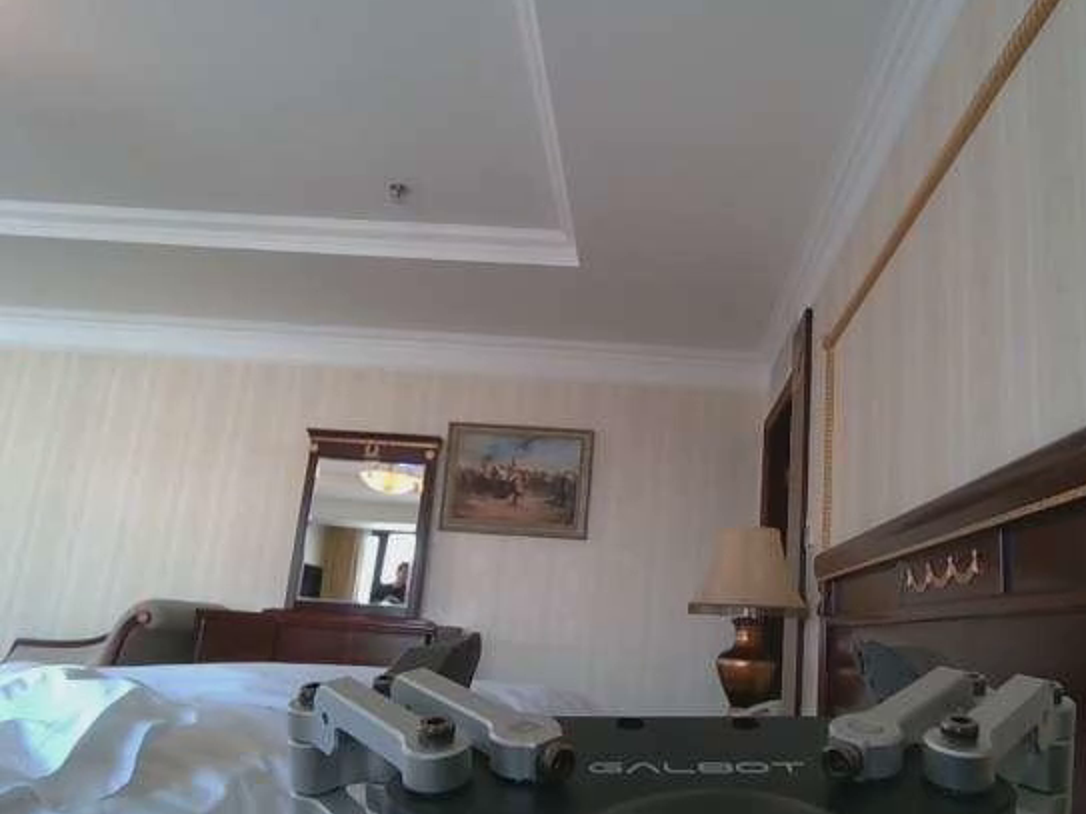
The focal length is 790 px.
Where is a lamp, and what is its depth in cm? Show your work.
Position in the image: (749, 585)
Endpoints: (720, 533), (773, 680)
Apparent size = √((773 - 720)² + (680 - 533)²) = 156 px
True size ≈ 54.9 cm
Distance from the camera = focal length × true size / apparent size = 790 × 54.9 / 156 = 278.0 cm
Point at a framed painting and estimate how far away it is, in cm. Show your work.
Position in the image: (513, 479)
Endpoints: (447, 476), (589, 485)
Apparent size = √((589 - 447)² + (485 - 476)²) = 142 px
True size ≈ 77.0 cm
Distance from the camera = focal length × true size / apparent size = 790 × 77.0 / 142 = 428.4 cm
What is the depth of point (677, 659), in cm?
402.9
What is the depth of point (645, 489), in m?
4.227
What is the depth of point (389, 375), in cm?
438.9
